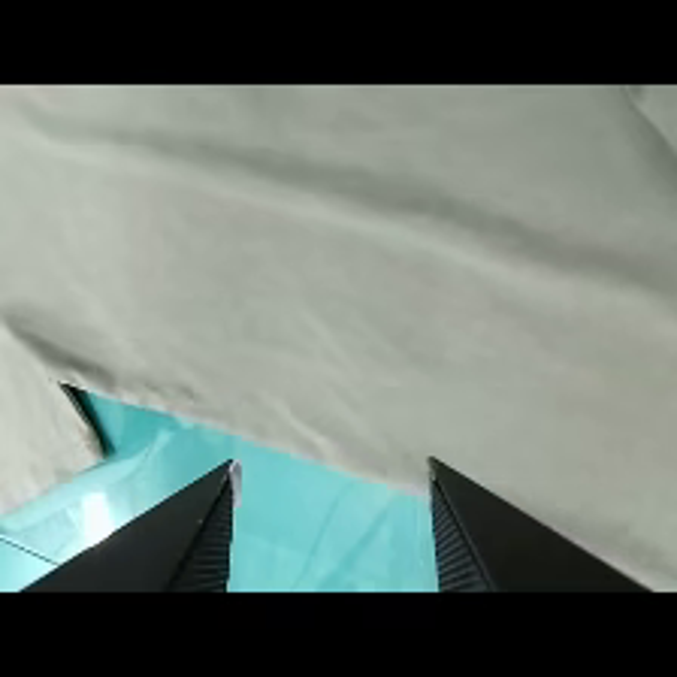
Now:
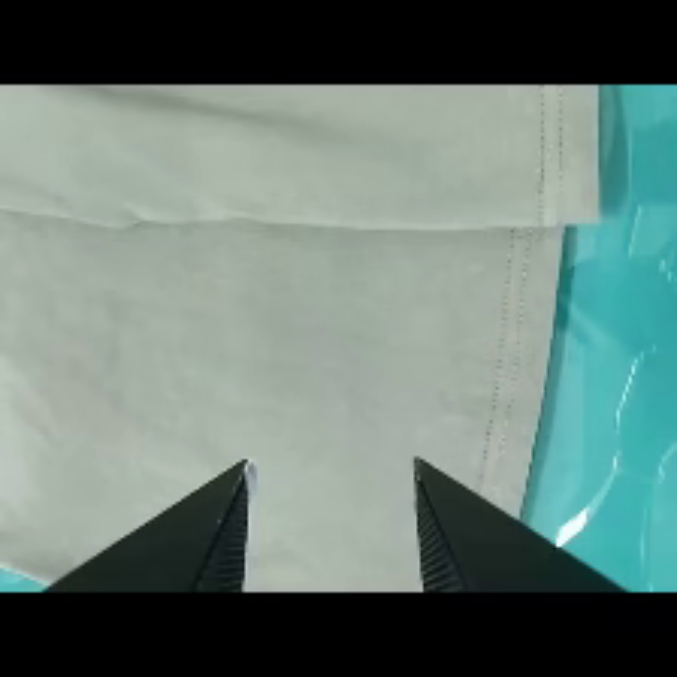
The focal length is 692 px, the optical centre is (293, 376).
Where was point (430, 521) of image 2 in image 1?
on the gripper
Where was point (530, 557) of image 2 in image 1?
on the gripper
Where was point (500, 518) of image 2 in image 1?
on the gripper
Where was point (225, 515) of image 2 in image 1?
on the gripper
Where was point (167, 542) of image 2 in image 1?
on the gripper
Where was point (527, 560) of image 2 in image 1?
on the gripper
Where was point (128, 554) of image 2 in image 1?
on the gripper
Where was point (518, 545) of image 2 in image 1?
on the gripper
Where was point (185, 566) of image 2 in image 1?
on the gripper
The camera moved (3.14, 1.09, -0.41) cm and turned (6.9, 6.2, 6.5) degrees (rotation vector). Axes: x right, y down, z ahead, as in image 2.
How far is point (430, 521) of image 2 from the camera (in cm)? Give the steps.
Same point in image 1: it moves with the camera, so can't triangulate
Estimated depth ≈ 14.6 cm
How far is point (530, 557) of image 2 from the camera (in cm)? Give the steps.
Same point in image 1: it moves with the camera, so can't triangulate
Estimated depth ≈ 11.3 cm
